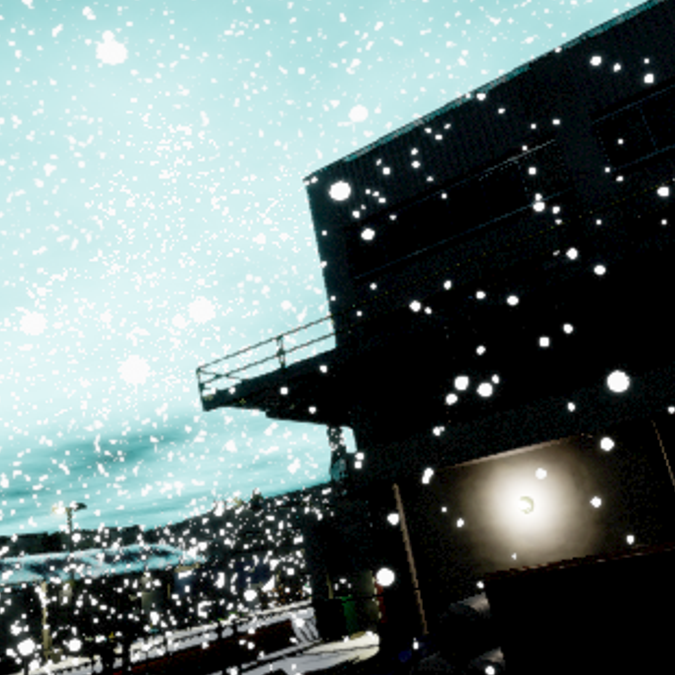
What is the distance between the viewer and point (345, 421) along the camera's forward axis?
26.3 meters

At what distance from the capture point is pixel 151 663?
22.1 meters

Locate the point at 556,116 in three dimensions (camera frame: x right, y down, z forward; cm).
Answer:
(603, -616, 1899)

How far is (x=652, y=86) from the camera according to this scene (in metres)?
18.0

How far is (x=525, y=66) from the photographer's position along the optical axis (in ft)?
64.7

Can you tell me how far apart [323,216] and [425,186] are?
11.8ft

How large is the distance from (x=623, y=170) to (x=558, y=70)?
11.6ft

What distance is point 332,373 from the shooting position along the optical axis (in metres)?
19.8

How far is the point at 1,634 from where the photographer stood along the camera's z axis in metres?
36.6

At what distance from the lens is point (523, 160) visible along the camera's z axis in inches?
774

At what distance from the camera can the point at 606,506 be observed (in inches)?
669

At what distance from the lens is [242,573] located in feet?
244

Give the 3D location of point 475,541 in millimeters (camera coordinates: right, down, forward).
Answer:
(3624, 5261, 18552)

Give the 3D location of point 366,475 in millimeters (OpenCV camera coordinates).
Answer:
(795, 3666, 19049)
